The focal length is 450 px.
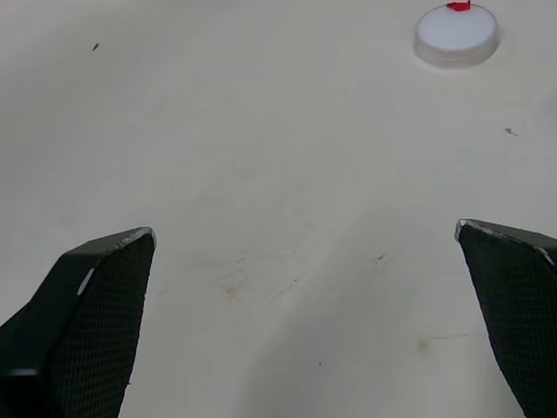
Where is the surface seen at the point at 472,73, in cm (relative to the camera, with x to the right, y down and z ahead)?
(9.7, -6.7, 22.5)

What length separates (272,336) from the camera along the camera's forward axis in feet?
0.535

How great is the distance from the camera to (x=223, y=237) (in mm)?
195

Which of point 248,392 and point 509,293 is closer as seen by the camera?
point 509,293

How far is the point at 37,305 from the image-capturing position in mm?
62

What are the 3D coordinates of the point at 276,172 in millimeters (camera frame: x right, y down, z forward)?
(-1, -17, 211)

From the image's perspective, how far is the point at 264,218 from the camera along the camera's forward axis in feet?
0.646

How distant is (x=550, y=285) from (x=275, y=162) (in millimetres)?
154

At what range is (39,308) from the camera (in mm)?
62

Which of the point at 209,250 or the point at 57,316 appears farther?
the point at 209,250

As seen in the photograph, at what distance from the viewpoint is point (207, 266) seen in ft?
0.615

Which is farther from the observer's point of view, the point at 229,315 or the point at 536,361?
the point at 229,315

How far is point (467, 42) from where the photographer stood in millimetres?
225

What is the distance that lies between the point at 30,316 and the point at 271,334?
0.112m

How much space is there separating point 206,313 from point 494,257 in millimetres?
115

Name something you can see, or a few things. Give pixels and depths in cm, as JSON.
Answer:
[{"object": "cap", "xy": [455, 32], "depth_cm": 22.9}]

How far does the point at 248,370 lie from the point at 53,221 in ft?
0.430

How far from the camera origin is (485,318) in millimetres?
95
